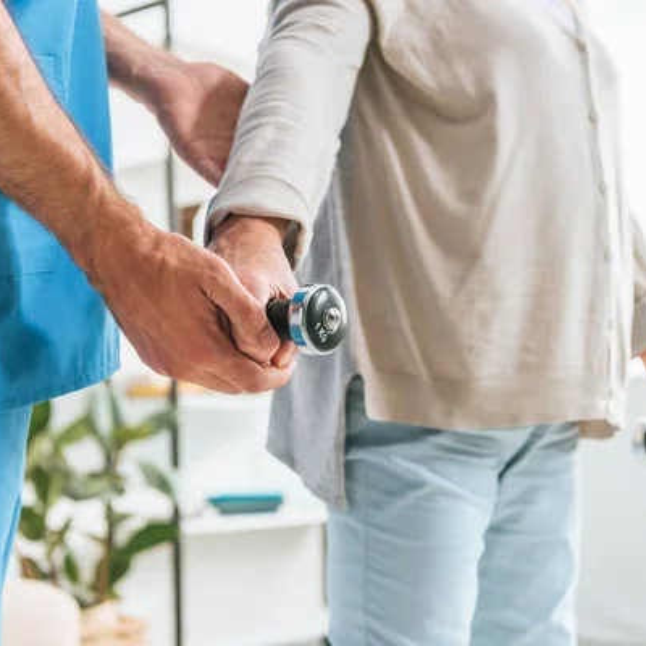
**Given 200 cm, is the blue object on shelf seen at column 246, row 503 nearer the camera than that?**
No

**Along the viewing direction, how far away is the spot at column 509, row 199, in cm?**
152.5

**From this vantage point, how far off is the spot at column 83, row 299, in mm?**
1314

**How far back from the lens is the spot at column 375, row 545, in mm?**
1493

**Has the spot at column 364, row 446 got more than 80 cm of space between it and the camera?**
Yes

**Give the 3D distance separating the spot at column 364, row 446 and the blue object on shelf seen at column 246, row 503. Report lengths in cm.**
187.1

